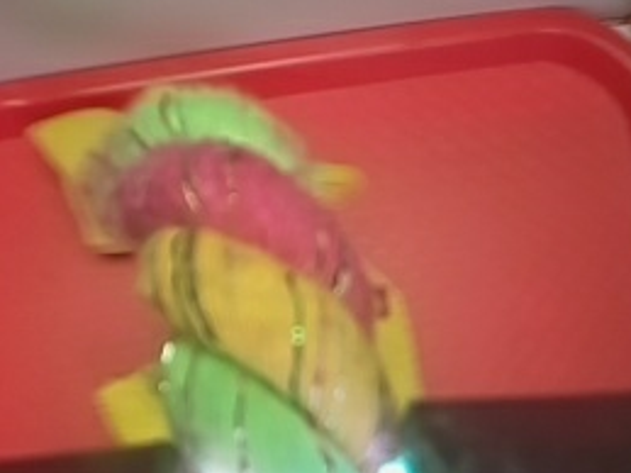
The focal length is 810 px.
What distance is the surface at (x=581, y=135) from the camera at? A rough figure will do.
Answer:
36 cm
distance camera the surface at (x=103, y=410)
A rough figure will do.
Answer:
33 cm
distance from camera to the surface at (x=15, y=362)? A rough figure will do.
Answer:
33 cm
does the surface at (x=422, y=101) exceed 20 cm in distance from the camera
Answer yes or no.
Answer:
Yes
Give the depth of the surface at (x=84, y=113) relative to the camera. A rough figure will do.
Answer:
34 cm
Say how far the surface at (x=103, y=410) is from the surface at (x=581, y=135). A rough figure will do.
Answer:
24 cm
From where this photo was taken, how far away is the surface at (x=468, y=91)? A rough figure will do.
Answer:
36 cm
